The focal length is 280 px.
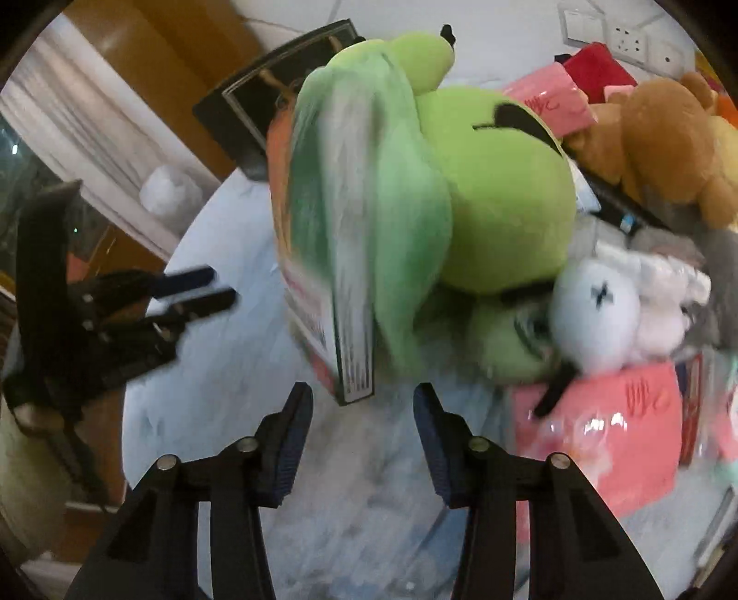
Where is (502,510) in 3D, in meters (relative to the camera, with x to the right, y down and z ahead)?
(0.031, 0.044, 0.047)

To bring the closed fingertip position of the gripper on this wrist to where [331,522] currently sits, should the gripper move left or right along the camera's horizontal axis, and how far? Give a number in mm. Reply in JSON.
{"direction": "left", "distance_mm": 26}

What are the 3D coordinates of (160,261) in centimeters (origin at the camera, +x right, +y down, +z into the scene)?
(-103.8, -27.3, 117.3)

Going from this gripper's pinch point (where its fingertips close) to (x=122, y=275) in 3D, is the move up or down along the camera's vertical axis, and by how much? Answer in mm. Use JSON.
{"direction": "up", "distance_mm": 70}

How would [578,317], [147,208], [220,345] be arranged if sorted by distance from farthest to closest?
[147,208], [220,345], [578,317]

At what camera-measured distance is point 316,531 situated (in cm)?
18.0

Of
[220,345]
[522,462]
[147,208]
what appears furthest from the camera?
[147,208]

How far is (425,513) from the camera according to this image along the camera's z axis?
16.1 centimetres

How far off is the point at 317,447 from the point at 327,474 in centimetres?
2.4

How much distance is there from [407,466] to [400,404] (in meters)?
0.05

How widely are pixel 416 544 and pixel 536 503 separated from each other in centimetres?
14.6

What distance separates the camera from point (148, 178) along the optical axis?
38.23 inches

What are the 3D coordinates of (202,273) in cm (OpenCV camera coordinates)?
(-13.1, -3.4, 20.5)

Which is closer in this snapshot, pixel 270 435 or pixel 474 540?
pixel 474 540

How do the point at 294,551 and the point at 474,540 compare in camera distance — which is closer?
the point at 474,540

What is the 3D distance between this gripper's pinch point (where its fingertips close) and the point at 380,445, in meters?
0.09

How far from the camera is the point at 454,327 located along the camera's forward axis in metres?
0.21

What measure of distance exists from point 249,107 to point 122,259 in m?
1.28

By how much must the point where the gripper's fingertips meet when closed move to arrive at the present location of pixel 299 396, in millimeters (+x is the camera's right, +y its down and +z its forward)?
(-25, -6, -26)

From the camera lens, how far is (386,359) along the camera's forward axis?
8.66 inches

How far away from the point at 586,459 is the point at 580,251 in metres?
0.17

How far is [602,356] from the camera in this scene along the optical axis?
0.296 ft

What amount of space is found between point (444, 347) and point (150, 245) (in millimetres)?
1463

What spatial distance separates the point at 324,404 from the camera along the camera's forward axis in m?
0.22

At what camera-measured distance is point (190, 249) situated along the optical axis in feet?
1.42

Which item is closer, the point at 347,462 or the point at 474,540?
the point at 474,540

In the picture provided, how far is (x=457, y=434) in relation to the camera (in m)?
0.08
